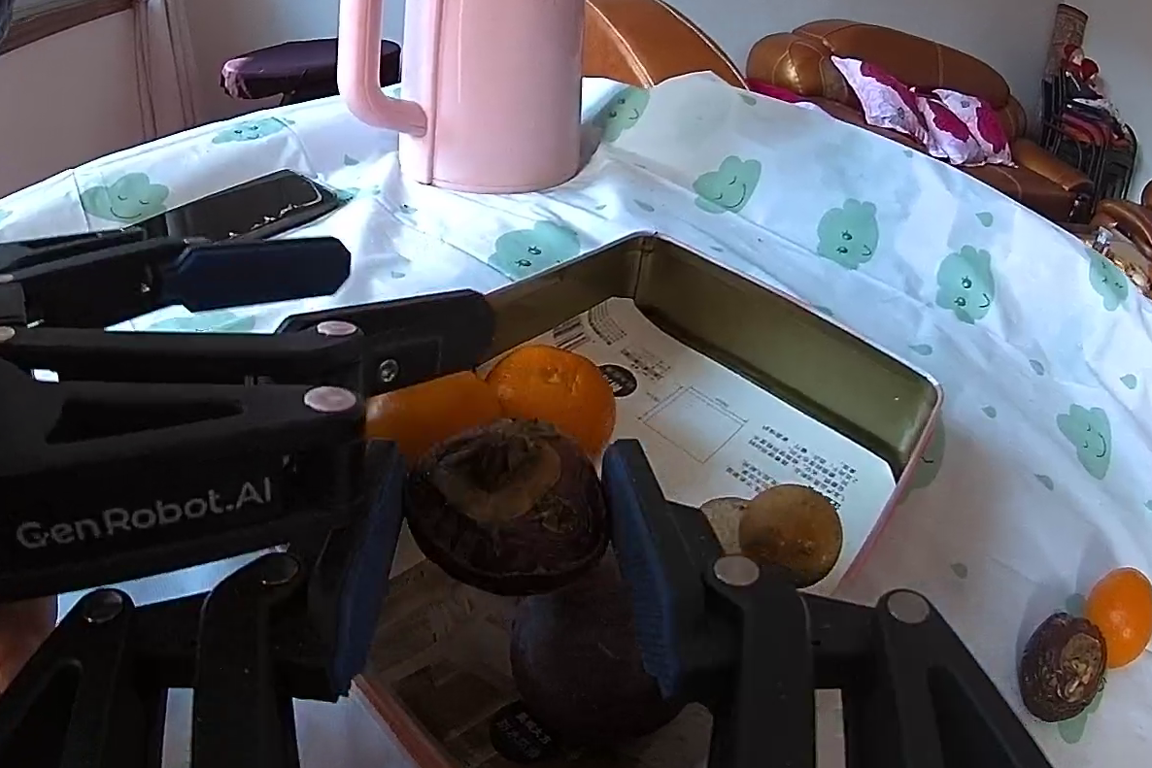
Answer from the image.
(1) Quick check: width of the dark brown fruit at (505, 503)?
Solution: Edge to edge, the dark brown fruit at (505, 503) spans 36 millimeters.
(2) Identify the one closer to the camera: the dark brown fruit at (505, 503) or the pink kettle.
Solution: From the camera's viewpoint, the closer of the dark brown fruit at (505, 503) and the pink kettle is the dark brown fruit.
